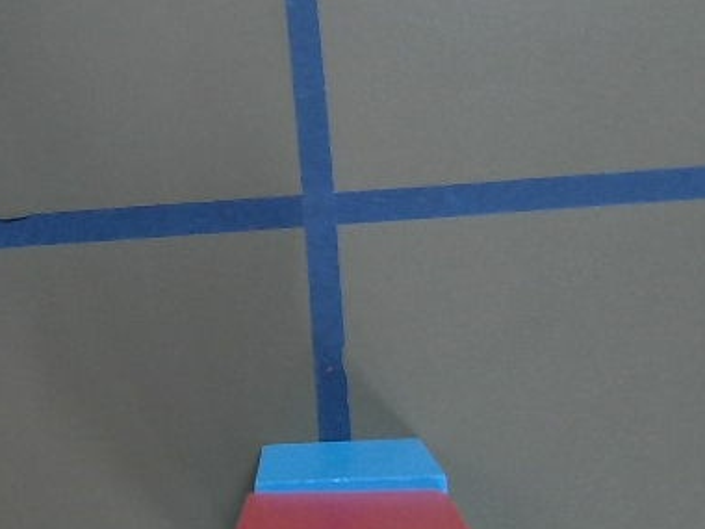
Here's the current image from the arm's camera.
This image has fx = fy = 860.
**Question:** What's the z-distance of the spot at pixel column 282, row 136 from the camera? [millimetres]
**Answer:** Relative to the camera, the spot at pixel column 282, row 136 sits at a depth of 264mm.

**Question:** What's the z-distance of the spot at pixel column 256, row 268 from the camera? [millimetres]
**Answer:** Relative to the camera, the spot at pixel column 256, row 268 sits at a depth of 263mm.

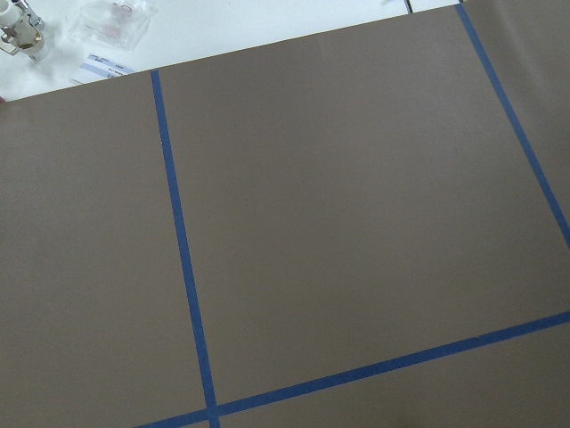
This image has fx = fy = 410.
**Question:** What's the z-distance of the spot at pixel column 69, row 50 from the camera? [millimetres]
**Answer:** Relative to the camera, the spot at pixel column 69, row 50 sits at a depth of 617mm.

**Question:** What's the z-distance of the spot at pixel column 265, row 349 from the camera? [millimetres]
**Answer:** Relative to the camera, the spot at pixel column 265, row 349 sits at a depth of 413mm.

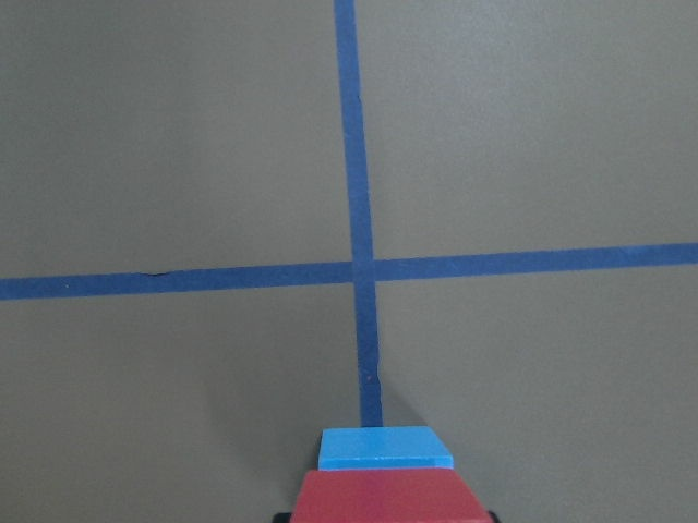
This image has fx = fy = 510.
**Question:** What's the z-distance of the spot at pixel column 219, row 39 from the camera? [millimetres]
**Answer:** Relative to the camera, the spot at pixel column 219, row 39 sits at a depth of 243mm.

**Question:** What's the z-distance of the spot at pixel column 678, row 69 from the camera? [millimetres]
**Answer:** Relative to the camera, the spot at pixel column 678, row 69 sits at a depth of 243mm.

